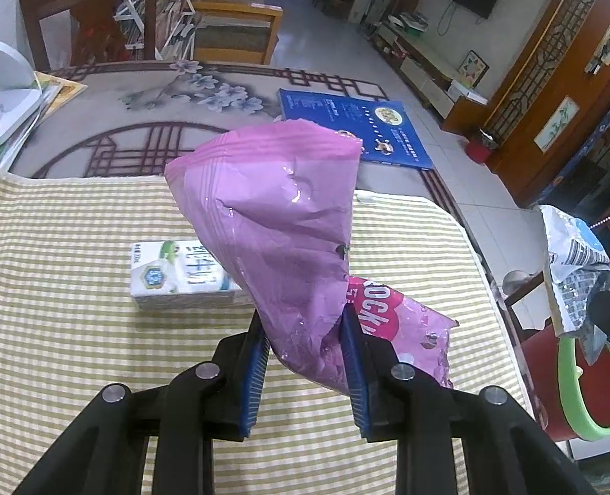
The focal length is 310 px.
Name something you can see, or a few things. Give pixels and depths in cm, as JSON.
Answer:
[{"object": "blue booklet", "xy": [356, 124], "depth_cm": 50.8}, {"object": "wooden chair", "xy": [88, 13], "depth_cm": 48.3}, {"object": "crumpled pink snack bag", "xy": [275, 210], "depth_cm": 8.3}, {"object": "yellow checked mat", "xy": [52, 261], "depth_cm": 24.5}]

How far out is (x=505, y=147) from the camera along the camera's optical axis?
2091 mm

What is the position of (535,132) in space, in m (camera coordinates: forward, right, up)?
(1.789, 1.779, 0.866)

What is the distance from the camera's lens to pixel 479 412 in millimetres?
60

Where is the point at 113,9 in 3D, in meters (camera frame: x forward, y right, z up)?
(0.562, -0.551, 0.675)

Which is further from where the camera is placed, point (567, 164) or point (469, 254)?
point (567, 164)

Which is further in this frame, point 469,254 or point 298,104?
point 298,104

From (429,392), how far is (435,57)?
341.3 centimetres

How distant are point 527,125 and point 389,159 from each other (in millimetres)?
2257

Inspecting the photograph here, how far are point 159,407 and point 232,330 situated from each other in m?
0.209

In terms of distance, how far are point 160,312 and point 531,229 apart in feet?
8.392

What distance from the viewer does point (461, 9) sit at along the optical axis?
221.2cm

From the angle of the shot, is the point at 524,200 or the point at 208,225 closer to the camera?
the point at 208,225

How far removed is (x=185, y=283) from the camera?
0.244 m

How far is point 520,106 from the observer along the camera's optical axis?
1858 millimetres

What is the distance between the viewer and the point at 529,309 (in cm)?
148.8

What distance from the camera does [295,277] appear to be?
0.092m

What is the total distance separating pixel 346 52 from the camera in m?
2.856
